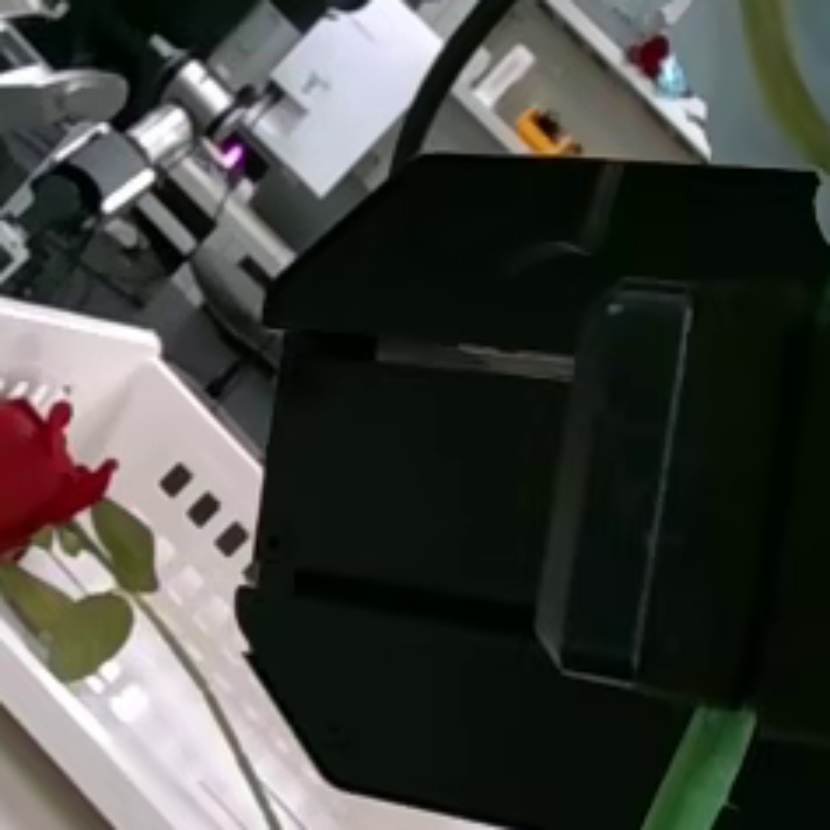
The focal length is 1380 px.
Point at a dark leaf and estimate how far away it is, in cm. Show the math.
Location: (127, 544)
Edges: (110, 501), (149, 591)
Span in pixels = sqrt((149 - 110)**2 + (591 - 501)**2) = 98 px
Real span ~ 5.1 cm
Distance from the camera = focal length * real span / span in pixels = 1380 * 5.1 / 98 = 71.8 cm
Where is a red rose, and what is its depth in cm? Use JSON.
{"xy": [5, 474], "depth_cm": 67.4}
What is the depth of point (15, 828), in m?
0.56
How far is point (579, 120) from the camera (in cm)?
562.1
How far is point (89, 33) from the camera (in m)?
2.14
